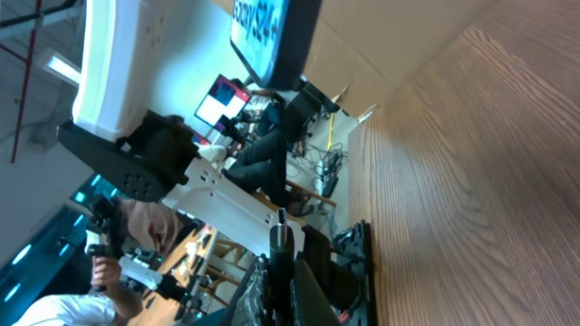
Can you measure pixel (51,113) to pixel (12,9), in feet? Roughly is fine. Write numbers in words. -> five feet
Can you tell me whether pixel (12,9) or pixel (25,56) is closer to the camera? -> pixel (12,9)
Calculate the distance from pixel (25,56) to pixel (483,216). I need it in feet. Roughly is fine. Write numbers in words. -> fourteen feet
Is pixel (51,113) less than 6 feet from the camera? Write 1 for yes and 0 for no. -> 0
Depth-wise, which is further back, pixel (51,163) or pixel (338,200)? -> pixel (51,163)
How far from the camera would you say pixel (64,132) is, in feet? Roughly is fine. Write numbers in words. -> one foot
